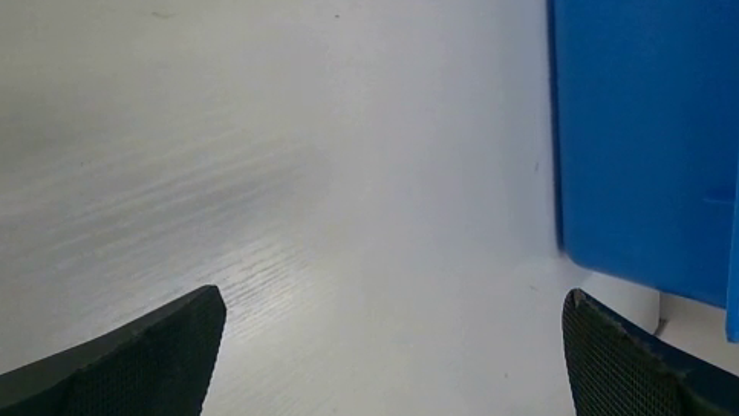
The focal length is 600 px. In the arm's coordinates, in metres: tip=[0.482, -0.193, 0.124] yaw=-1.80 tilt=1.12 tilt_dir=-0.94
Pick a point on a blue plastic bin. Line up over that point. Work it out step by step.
Blue plastic bin: at (677, 78)
Spot straight below the gripper: (158, 253)
Error right in the picture ≈ 0.296 m
Error up in the picture ≈ 0.083 m
Picture right, in the arm's axes = (cos(yaw), sin(yaw)) = (cos(-1.80), sin(-1.80)) = (-0.227, -0.974)
Picture up, in the arm's axes = (-sin(yaw), cos(yaw)) = (0.974, -0.227)
Move = error right × picture right + error up × picture up = 0.296 × (-0.227, -0.974) + 0.083 × (0.974, -0.227) = (0.014, -0.307) m
New position = tip + move = (0.482, -0.193) + (0.014, -0.307) = (0.496, -0.500) m
Length of the move = √(0.014² + (-0.307)²) = 0.307 m
Lined up before moving (within 0.02 m)? 0.307 ≥ 0.02, so no
